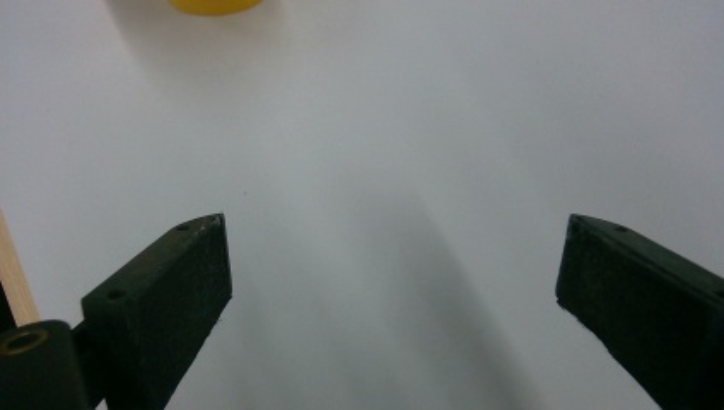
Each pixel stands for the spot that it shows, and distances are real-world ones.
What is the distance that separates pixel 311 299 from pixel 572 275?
9.9cm

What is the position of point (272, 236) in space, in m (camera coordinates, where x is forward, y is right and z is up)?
(0.159, -0.038, -0.014)

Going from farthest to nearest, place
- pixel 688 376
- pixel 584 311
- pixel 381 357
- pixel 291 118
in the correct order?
pixel 291 118 → pixel 381 357 → pixel 584 311 → pixel 688 376

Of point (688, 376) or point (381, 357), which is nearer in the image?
point (688, 376)

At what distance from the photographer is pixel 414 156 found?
6.61 inches

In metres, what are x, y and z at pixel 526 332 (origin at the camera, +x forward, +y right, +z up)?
(0.153, 0.069, -0.053)

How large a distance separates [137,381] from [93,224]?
4.96 inches

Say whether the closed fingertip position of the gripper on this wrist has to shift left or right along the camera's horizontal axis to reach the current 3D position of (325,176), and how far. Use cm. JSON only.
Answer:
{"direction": "left", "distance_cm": 2.5}

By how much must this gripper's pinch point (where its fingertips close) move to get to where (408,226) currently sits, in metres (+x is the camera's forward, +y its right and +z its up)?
(0.049, 0.012, -0.003)

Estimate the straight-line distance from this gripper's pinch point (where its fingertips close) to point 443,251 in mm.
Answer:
55

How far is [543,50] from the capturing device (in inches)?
7.14

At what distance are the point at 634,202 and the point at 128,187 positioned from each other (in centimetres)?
22.5

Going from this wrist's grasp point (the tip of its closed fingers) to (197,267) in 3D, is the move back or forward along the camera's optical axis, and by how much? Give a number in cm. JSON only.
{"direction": "back", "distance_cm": 3.4}

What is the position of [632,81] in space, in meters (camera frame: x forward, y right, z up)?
(0.179, 0.132, 0.060)

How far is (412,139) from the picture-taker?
17.0 cm

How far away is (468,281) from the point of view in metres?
0.157

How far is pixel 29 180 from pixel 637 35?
0.972 feet

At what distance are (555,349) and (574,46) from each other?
143mm

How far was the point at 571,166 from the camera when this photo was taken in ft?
0.553

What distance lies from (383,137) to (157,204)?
0.339 feet

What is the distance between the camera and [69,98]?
169 millimetres

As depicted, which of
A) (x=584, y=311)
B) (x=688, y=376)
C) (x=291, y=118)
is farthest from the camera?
(x=291, y=118)

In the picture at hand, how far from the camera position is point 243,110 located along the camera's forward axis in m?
0.171

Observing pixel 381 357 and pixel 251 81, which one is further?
pixel 251 81

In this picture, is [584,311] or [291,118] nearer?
[584,311]

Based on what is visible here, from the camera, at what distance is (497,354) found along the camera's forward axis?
15.1 centimetres

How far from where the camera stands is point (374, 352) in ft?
0.493
